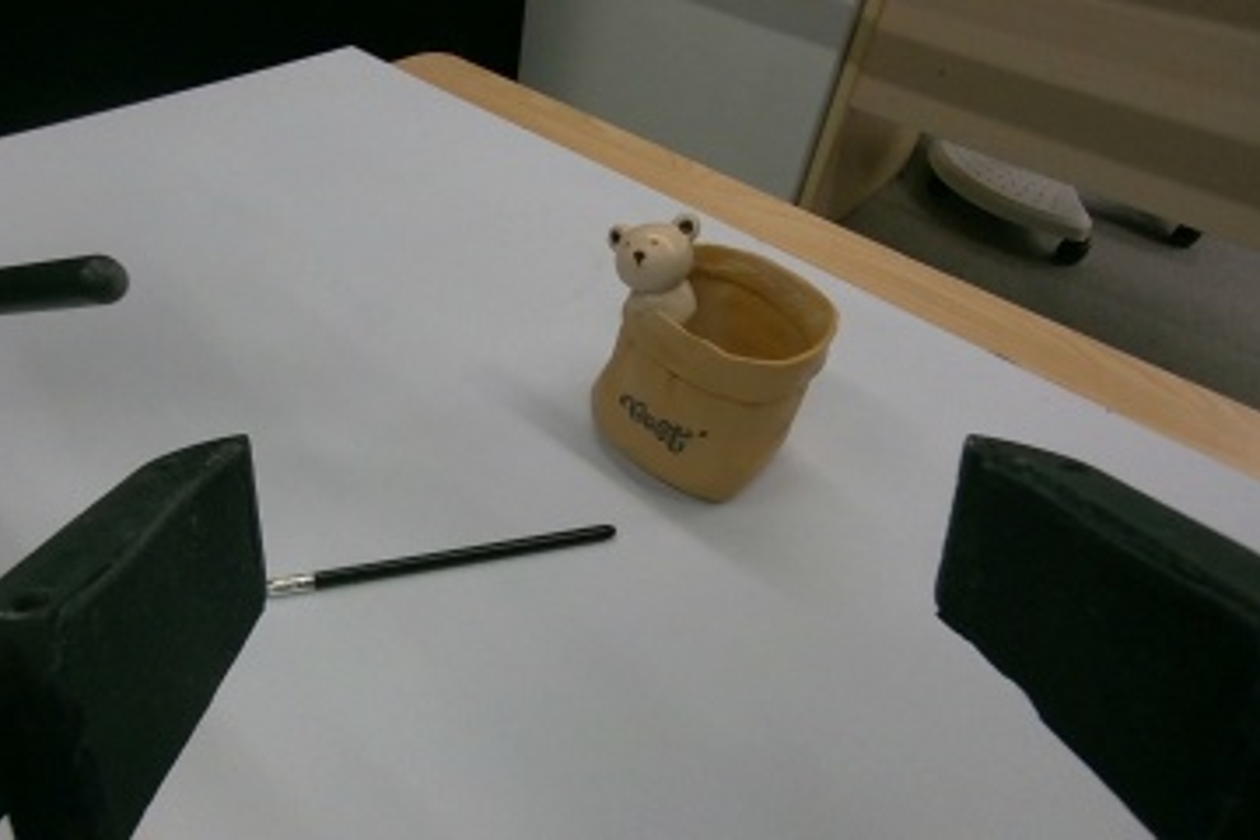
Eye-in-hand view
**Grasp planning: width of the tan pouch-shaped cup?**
2.9 in.

